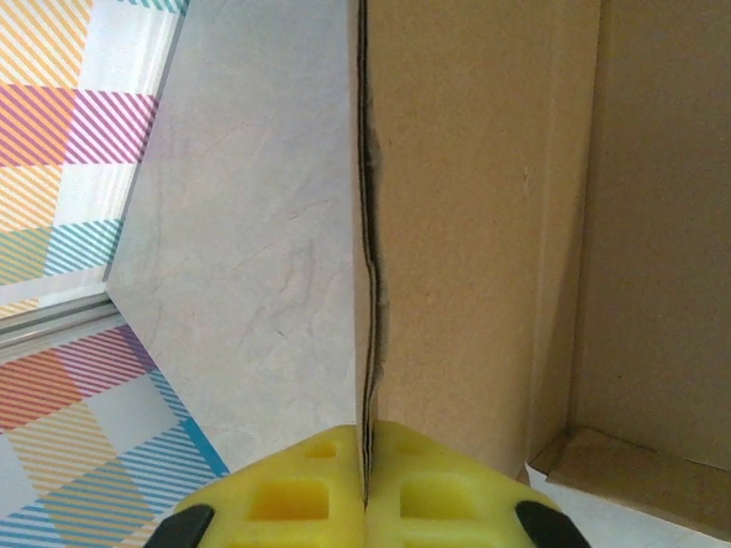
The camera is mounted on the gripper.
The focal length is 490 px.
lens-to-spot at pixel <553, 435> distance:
0.281 meters
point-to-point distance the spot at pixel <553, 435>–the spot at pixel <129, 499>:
0.503 meters
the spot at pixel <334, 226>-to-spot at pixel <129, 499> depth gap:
0.160 meters
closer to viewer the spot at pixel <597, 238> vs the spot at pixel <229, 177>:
the spot at pixel <597, 238>
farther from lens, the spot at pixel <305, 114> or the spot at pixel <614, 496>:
the spot at pixel <305, 114>
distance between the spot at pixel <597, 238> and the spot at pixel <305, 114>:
0.240 meters
